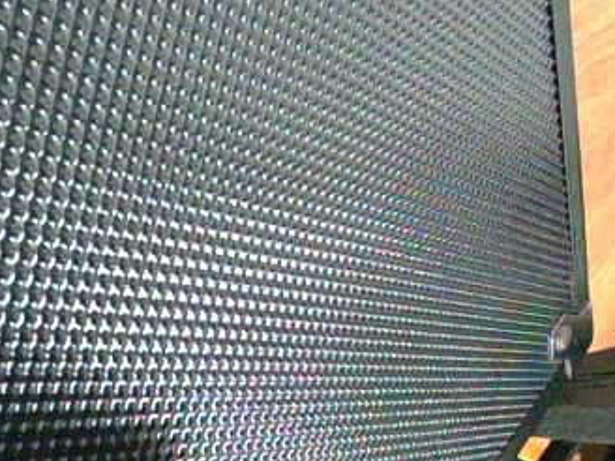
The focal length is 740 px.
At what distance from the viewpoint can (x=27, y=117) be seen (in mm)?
72

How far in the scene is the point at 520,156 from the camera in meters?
0.155

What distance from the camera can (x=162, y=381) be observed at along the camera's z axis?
92 millimetres

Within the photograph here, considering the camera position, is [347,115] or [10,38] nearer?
[10,38]

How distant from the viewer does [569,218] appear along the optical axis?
17.4 centimetres

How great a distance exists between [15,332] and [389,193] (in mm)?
68

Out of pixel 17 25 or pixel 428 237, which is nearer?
pixel 17 25

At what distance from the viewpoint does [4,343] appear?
0.074 m

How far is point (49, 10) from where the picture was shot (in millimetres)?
71

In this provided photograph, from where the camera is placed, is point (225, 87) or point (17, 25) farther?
point (225, 87)

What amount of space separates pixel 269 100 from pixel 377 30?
2.4cm

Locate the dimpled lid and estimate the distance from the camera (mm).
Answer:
[72, 143], 76 mm

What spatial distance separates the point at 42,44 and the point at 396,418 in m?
0.094

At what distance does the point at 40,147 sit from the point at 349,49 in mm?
52

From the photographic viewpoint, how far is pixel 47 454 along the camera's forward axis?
80 mm

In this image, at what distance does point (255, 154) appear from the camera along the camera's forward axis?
0.099m

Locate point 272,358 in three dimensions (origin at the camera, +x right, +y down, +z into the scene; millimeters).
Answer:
(-5, 19, 108)

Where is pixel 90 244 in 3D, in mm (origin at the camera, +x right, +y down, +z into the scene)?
(-24, 2, 80)
